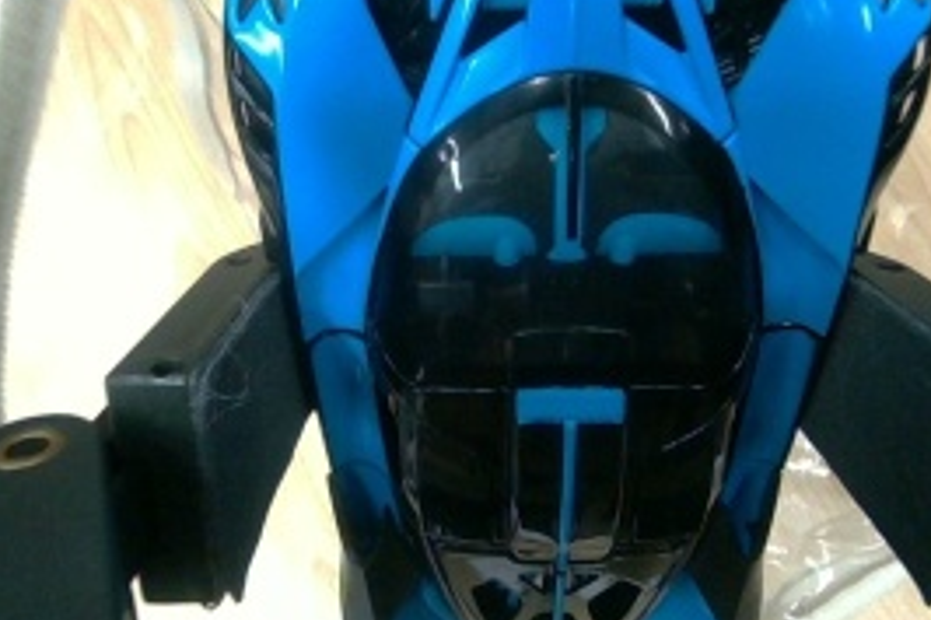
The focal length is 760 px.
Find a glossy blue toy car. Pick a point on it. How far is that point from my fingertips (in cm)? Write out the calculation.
Where the fingertips would meet: pixel (534, 313), depth ≈ 11.2 cm
Glossy blue toy car: pixel (582, 36), depth ≈ 7.4 cm
Ahead = object depth − fingertip depth = 7.4 − 11.2 = -3.8 cm
Right of the fingertips ≈ 0.2 cm
Down from the fingertips ≈ -3.0 cm
Straight-line distance = √(ahead² + right² + down²) = √((-3.8)² + 0.2² + (-3.0)²) = 4.8 cm
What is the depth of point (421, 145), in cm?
7.8
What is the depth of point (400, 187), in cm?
7.9
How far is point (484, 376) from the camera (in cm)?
8.2
